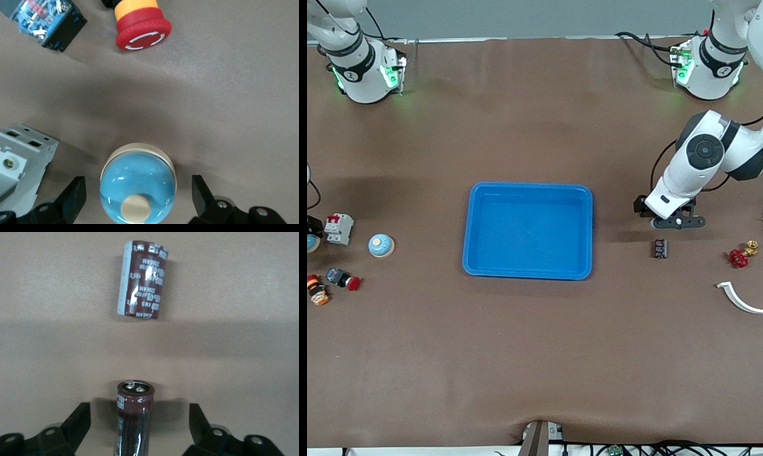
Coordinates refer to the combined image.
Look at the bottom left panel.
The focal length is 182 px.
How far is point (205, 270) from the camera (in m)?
0.138
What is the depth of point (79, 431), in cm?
13.1
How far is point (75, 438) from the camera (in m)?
0.125
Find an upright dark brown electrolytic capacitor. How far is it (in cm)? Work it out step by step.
Position in the image: (134, 414)
Opposite edges: (117, 417), (149, 419)
Size in the image = sqrt((149 - 117)^2 + (419 - 417)^2) = 32 px
Physical size ≈ 2.4 cm
Depth = focal length * physical size / size in the image = 182 * 2.4 / 32 = 13.7 cm
